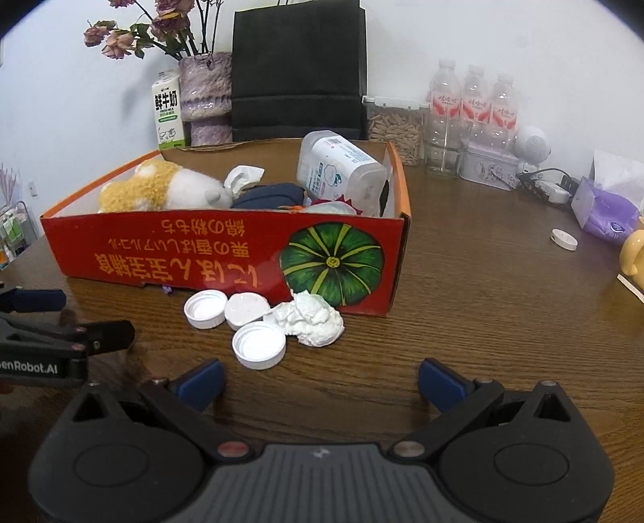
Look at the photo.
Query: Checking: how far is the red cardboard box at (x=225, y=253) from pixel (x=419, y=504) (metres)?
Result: About 0.167 m apart.
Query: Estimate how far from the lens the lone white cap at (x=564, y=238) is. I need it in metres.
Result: I'd say 0.285 m.
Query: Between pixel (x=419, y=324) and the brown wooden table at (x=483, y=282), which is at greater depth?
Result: The brown wooden table at (x=483, y=282), it's more distant.
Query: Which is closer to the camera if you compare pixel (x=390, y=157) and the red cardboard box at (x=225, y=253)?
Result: The red cardboard box at (x=225, y=253), it seems.
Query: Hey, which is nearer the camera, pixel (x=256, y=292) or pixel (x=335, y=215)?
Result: Pixel (x=335, y=215) is closer.
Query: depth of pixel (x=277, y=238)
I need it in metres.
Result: Its depth is about 0.163 m.
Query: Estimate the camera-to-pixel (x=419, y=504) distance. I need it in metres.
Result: Close to 0.040 m.
